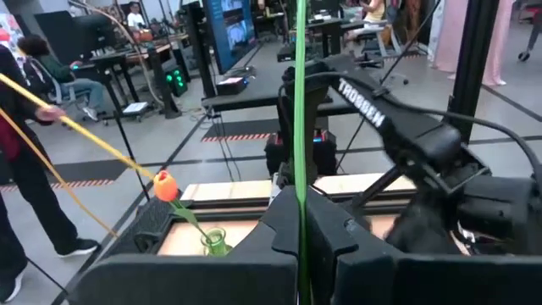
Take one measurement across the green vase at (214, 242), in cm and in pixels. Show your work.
True size ≈ 4.2 cm
Edge pixels: (204, 246), (225, 239)
Size in the image = √((225 - 204)² + (246 - 239)²) = 22 px
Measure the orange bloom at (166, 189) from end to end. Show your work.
True size ≈ 4.7 cm
Edge pixels: (163, 170), (168, 201)
Size in the image = √((168 - 163)² + (201 - 170)²) = 31 px
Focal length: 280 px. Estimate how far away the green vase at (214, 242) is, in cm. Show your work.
Distance from the camera = focal length × true size / size in the image = 280 × 4.2 / 22 = 53.5 cm
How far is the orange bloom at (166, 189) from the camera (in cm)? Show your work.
Distance from the camera = focal length × true size / size in the image = 280 × 4.7 / 31 = 42.5 cm
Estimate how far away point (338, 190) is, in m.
0.80
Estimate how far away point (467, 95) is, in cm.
52.3
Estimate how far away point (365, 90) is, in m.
0.37
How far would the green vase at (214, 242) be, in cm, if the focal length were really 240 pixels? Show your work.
Distance from the camera = focal length × true size / size in the image = 240 × 4.2 / 22 = 45.8 cm
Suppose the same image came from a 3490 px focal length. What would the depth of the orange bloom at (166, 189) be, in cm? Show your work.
Distance from the camera = focal length × true size / size in the image = 3490 × 4.7 / 31 = 529.1 cm
